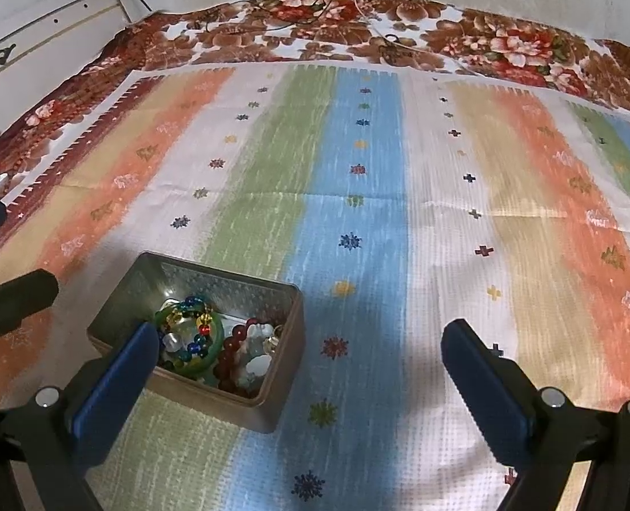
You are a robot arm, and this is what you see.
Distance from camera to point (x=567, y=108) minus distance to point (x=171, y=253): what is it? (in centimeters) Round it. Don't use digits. Twenty centimetres
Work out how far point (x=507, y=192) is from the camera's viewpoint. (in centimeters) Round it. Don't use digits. Thirty-nine centimetres
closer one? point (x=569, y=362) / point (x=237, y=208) Point (x=569, y=362)
